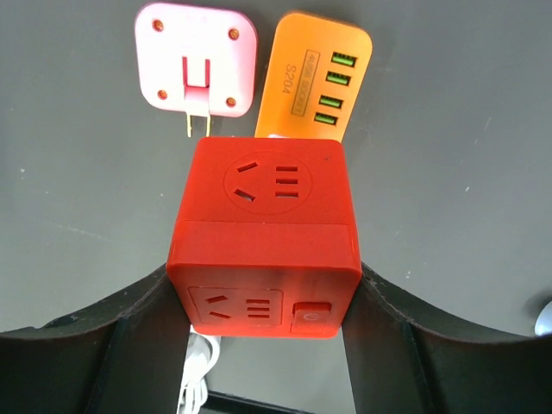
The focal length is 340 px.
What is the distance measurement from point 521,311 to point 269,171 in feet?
1.028

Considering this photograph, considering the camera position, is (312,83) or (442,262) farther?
(442,262)

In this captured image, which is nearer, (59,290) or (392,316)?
(392,316)

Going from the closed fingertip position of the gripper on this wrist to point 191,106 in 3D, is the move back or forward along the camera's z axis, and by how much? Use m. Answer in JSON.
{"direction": "forward", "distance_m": 0.050}

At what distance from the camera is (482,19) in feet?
0.603

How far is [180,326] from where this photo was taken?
117 millimetres

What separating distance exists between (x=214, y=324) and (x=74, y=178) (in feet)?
0.594

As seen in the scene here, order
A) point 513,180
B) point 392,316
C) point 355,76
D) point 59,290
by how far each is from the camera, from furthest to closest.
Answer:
point 59,290 → point 513,180 → point 355,76 → point 392,316

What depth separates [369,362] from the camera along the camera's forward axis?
97mm

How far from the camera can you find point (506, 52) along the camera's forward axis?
19.2 cm

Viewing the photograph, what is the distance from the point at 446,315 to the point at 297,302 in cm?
4.9

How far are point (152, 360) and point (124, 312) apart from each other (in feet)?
0.060

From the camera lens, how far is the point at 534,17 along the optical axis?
0.600ft

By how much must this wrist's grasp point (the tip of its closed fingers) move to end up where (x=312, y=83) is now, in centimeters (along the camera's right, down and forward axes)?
(2.3, -8.7, 3.0)

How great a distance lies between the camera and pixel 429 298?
301 mm

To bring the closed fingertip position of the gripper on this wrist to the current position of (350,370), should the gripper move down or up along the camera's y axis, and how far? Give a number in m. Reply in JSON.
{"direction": "down", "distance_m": 0.037}

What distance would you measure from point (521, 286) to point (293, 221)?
28.3 cm

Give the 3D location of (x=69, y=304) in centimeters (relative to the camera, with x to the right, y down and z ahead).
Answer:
(-19.7, 9.1, 31.9)

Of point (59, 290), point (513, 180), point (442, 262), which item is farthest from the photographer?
point (59, 290)

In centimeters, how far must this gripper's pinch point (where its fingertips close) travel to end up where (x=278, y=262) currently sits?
4.9

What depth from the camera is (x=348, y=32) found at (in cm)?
16.3

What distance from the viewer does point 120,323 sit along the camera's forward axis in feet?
0.238

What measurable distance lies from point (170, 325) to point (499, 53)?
22.3cm

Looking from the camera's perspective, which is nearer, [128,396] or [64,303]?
[128,396]

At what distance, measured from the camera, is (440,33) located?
18.8 cm

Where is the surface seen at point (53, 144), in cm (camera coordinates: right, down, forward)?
(-15.3, -4.5, 23.0)

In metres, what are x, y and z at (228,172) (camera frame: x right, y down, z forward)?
(-0.017, -0.013, 0.121)
